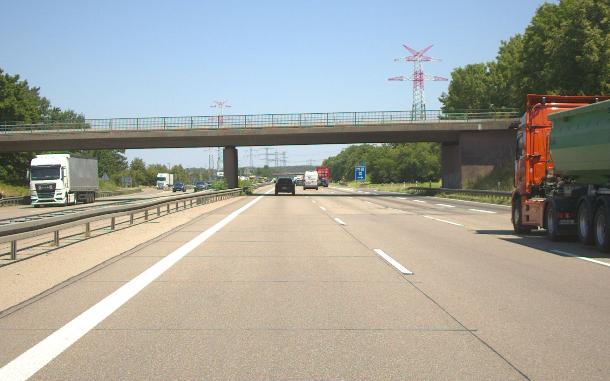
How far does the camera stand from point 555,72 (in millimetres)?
77920

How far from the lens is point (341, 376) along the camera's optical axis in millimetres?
8414

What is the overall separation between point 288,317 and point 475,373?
363 cm

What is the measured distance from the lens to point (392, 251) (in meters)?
22.5

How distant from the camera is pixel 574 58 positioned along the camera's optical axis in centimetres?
7930

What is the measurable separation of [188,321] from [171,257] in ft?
29.8

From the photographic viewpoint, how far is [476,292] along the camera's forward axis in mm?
14644

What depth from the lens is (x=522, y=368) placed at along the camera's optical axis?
8763 millimetres

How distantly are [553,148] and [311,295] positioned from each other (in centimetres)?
1567

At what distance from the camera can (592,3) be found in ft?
247

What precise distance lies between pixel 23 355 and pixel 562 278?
9.87 meters

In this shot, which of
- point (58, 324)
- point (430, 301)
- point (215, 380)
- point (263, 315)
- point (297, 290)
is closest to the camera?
point (215, 380)

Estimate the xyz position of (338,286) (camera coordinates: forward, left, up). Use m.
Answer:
(15.22, -0.50, -1.39)

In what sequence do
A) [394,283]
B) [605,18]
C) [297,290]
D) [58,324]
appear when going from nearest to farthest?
[58,324]
[297,290]
[394,283]
[605,18]

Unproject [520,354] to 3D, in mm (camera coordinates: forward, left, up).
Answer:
(9560, -1907, -1463)

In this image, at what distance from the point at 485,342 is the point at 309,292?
449 centimetres

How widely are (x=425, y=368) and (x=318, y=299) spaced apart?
5.02 metres

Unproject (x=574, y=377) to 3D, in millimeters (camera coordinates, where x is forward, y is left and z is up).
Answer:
(8429, -2105, -1466)

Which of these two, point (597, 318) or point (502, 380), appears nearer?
point (502, 380)

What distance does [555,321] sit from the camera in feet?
38.4

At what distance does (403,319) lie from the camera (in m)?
11.8

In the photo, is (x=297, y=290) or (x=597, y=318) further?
(x=297, y=290)
